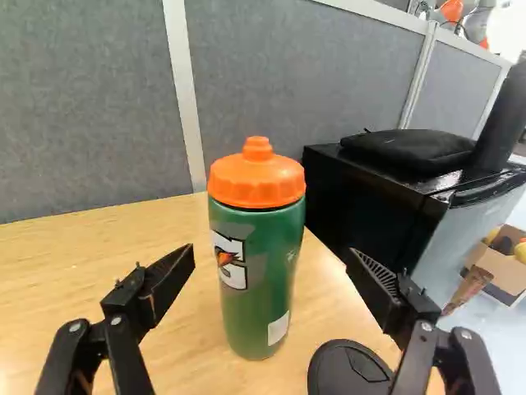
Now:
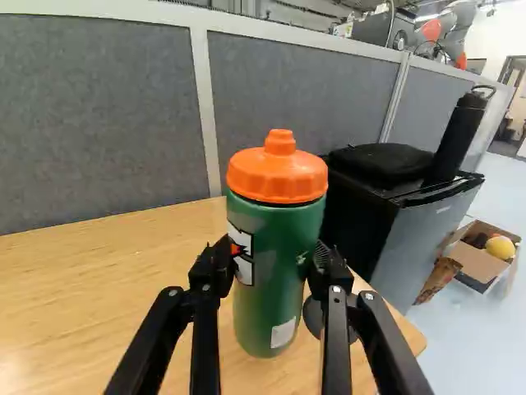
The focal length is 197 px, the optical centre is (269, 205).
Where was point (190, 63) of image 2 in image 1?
[159, 13]
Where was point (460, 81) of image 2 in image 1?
[488, 65]
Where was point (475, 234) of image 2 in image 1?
[499, 239]
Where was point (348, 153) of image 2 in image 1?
[365, 139]
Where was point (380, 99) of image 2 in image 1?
[401, 77]
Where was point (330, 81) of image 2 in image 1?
[343, 50]
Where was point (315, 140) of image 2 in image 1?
[323, 122]
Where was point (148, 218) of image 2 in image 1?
[106, 218]
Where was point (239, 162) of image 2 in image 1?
moved
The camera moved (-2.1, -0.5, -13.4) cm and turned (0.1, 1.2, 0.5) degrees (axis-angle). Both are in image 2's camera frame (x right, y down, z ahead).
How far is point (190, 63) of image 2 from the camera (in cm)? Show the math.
In image 1: (159, 13)
Lens distortion: too large to triangulate
Depth ≈ 50.1 cm
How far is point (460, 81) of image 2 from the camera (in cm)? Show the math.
In image 1: (488, 65)
Lens distortion: too large to triangulate
Depth ≈ 108.5 cm
